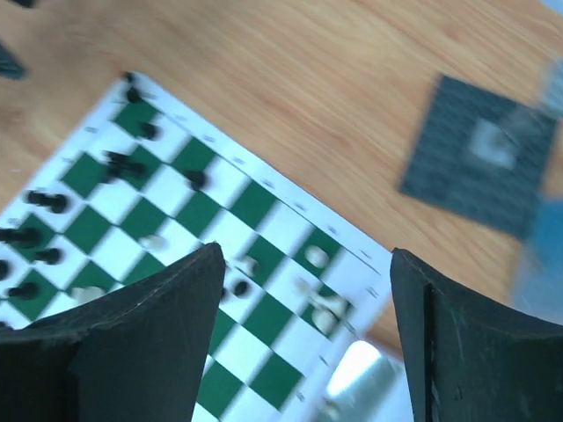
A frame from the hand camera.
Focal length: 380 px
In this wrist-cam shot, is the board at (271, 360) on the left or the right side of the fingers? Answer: left
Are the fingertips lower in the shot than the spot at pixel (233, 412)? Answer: no
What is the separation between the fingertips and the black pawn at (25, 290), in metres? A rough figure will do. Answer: 0.32
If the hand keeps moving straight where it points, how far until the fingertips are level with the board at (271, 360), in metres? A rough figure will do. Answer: 0.03
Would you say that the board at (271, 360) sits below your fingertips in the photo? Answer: yes
